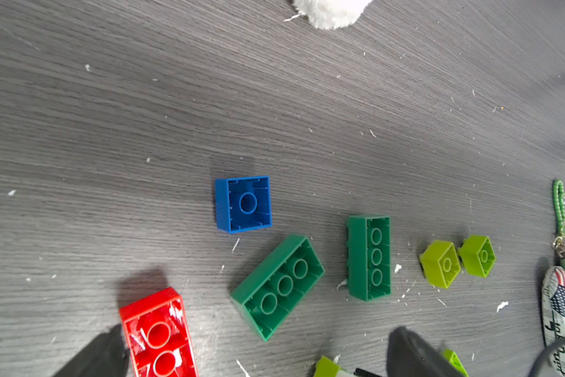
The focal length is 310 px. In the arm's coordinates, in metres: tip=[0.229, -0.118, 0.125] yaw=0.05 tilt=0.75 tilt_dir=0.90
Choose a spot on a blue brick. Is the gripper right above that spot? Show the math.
Blue brick: at (240, 195)
Spot straight below the gripper: (156, 275)
Gap right in the picture ~ 0.046 m
Gap up in the picture ~ 0.046 m
Picture right, in the arm's axes = (cos(yaw), sin(yaw)) = (cos(0.05), sin(0.05)) = (0.999, 0.050)
Picture up, in the arm's axes = (-sin(yaw), cos(yaw)) = (-0.050, 0.999)
Move = gap right * picture right + gap up * picture up = 0.046 * (0.999, 0.050) + 0.046 * (-0.050, 0.999) = (0.044, 0.048) m
Target = tip + move = (0.229, -0.118) + (0.044, 0.048) = (0.273, -0.070) m
Length of the move = sqrt(0.044**2 + 0.048**2) = 0.065 m
Lined up (within 0.02 m)? 0.065 >= 0.02, so no
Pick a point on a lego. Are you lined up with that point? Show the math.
Lego: at (268, 294)
Spot straight below the gripper: (156, 275)
Gap right in the picture ~ 0.071 m
Gap up in the picture ~ -0.017 m
Picture right, in the arm's axes = (cos(yaw), sin(yaw)) = (cos(0.05), sin(0.05)) = (0.999, 0.050)
Picture up, in the arm's axes = (-sin(yaw), cos(yaw)) = (-0.050, 0.999)
Move = gap right * picture right + gap up * picture up = 0.071 * (0.999, 0.050) + (-0.017) * (-0.050, 0.999) = (0.072, -0.013) m
Target = tip + move = (0.229, -0.118) + (0.072, -0.013) = (0.301, -0.131) m
Length of the move = sqrt(0.072**2 + (-0.013)**2) = 0.073 m
Lined up (within 0.02 m)? 0.073 >= 0.02, so no
